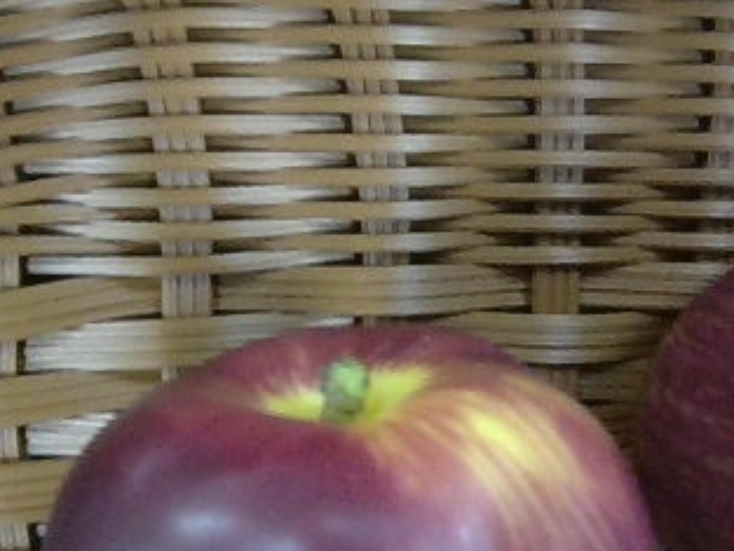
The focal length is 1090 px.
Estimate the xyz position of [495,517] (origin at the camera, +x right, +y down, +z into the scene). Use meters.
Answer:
(0.014, 0.027, 0.124)

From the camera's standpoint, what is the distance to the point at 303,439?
128 mm

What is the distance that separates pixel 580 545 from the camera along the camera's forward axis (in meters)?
0.128

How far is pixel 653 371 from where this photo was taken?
19.2 centimetres

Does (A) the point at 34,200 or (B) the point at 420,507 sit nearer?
(B) the point at 420,507

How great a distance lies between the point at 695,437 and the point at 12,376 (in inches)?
4.32

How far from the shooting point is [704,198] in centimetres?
20.2

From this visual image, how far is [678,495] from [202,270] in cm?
8.4

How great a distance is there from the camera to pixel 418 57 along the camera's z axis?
0.609 feet

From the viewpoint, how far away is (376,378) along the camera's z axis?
0.145 m

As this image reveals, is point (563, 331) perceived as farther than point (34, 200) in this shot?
Yes

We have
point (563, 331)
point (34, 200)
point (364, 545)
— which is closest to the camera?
point (364, 545)

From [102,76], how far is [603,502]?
10.0 cm

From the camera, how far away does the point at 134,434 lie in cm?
13.3

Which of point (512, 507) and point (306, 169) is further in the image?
point (306, 169)

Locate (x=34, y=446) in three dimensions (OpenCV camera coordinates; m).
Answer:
(-0.057, 0.030, 0.183)

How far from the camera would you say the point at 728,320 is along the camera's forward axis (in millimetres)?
179

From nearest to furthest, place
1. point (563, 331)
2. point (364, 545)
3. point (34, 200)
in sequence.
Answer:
point (364, 545) → point (34, 200) → point (563, 331)

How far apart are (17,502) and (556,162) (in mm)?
110

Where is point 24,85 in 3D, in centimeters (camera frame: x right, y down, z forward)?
(-5.4, -3.0, 16.9)

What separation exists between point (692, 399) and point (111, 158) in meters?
0.100

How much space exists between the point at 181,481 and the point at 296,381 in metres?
0.026

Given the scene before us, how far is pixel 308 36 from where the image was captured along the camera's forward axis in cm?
17.8
